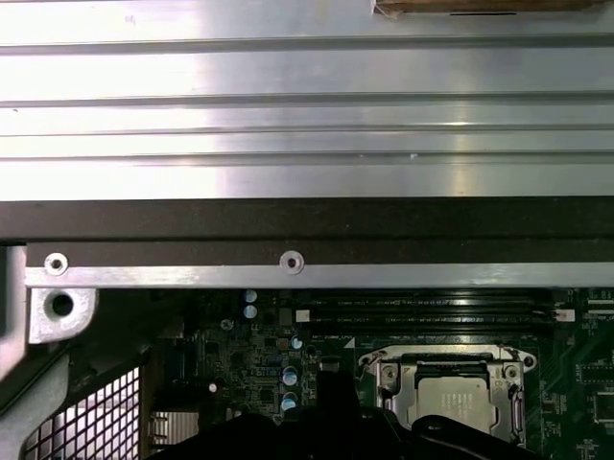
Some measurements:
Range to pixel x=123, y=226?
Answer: 7.8 cm.
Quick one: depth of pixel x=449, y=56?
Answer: 25.6 cm.
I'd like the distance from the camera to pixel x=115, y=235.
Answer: 7.8 cm.
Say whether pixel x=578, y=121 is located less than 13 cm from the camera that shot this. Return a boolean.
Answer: False
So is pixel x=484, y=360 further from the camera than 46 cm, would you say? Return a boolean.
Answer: False
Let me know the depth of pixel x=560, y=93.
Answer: 25.4 cm.
